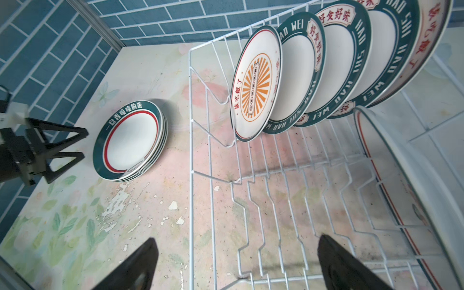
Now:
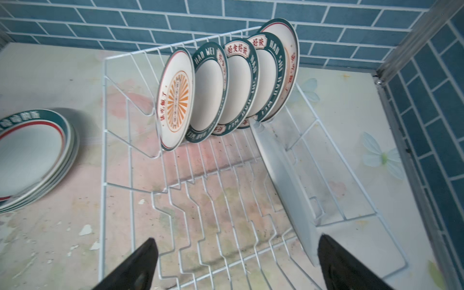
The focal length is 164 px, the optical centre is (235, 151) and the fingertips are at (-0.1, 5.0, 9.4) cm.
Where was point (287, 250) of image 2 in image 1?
[390, 280]
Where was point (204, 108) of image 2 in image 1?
[285, 95]
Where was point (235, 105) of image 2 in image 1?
[325, 89]
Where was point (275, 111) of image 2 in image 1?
[389, 95]
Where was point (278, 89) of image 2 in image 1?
[397, 64]
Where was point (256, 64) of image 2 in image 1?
[365, 31]
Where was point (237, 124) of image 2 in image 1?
[328, 113]
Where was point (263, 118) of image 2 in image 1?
[368, 103]
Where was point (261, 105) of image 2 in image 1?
[364, 89]
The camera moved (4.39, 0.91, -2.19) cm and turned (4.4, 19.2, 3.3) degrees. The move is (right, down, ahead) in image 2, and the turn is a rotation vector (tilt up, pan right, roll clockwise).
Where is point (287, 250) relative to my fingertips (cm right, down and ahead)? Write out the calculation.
Match in image 1: (390, 280)
Lens distortion: small
With the camera's turn undone = (390, 280) rotated by (-4.4, -19.2, -3.3) degrees = (319, 264)
Shift in x = 319 - 287 = 32 px
Pixels from centre = 319 - 235 = 84 px
Depth = (focal length * move right - pixels from centre * move ahead) / shift = (164 * 4.39 - 84 * (-2.19)) / 32 = (719.96 - (-183.96)) / 32 = 903.92 / 32 = 28.2 cm
Right of the camera ≈ 8.9 cm
Down from the camera ≈ 15.9 cm
Offset = (right, down, depth) - fingertips = (8.9, 15.9, 28.2) - (-0.1, 5.0, 9.4) = (9.0, 10.9, 18.8) cm
Between the fingers? no
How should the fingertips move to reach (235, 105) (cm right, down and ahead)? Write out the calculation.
Match in image 1: (325, 89)
Lens distortion: small
With the camera's turn undone = (325, 89) rotated by (-4.4, -19.2, -3.3) degrees = (259, 106)
Shift in x = 259 - 235 = 24 px
Pixels from centre = 259 - 235 = 24 px
Depth = (focal length * move right - pixels from centre * move ahead) / shift = (164 * 4.39 - 24 * (-2.19)) / 24 = (719.96 - (-52.56)) / 24 = 772.52 / 24 = 32.2 cm
Right of the camera ≈ 0.0 cm
Down from the camera ≈ -8.6 cm
Offset = (right, down, depth) - fingertips = (0.0, -8.6, 32.2) - (-0.1, 5.0, 9.4) = (0.1, -13.6, 22.8) cm
Between the fingers? no
